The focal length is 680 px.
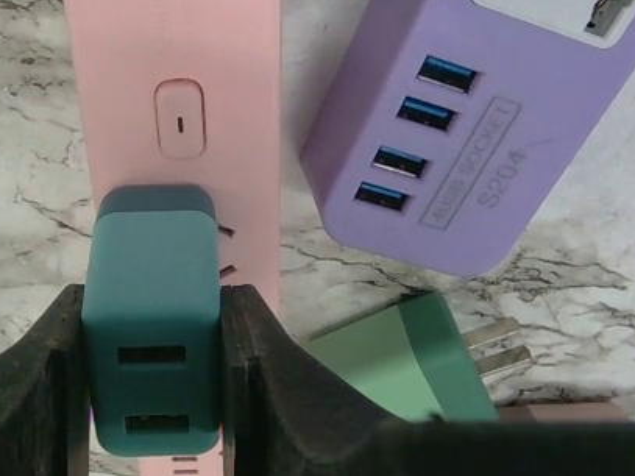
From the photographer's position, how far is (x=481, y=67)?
0.147 meters

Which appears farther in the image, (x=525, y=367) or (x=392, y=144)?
(x=525, y=367)

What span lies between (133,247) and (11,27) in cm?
6.8

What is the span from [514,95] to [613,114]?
0.183ft

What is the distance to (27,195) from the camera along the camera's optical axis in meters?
0.179

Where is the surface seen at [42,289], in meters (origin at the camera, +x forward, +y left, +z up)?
(0.198, 0.084, -0.016)

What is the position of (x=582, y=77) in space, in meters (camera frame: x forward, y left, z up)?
(0.151, -0.054, 0.034)

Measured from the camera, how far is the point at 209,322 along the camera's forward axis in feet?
0.408

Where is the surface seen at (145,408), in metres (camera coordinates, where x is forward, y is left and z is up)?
(0.130, 0.034, -0.034)

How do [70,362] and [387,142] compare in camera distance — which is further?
[387,142]

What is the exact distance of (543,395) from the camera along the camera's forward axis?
25.4cm

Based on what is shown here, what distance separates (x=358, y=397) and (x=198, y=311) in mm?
45

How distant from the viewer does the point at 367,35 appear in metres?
0.160

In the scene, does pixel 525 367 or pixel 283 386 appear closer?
pixel 283 386

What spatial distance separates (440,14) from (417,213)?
46mm

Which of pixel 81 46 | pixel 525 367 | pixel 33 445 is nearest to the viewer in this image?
pixel 33 445

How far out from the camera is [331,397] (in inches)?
3.40

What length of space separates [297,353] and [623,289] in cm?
15.9

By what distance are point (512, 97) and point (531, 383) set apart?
5.11 inches

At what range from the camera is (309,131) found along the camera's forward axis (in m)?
0.181

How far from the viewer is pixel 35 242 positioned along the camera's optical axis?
187 mm

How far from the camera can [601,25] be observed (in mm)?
149

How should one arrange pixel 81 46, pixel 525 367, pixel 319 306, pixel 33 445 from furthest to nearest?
pixel 525 367
pixel 319 306
pixel 81 46
pixel 33 445
